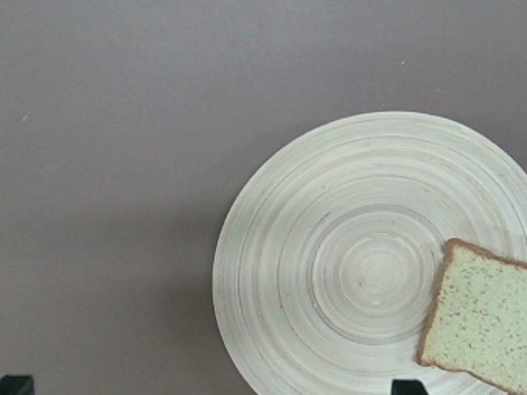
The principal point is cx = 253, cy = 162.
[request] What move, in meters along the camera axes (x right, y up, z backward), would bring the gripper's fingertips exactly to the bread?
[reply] 0.230, -0.074, -0.335
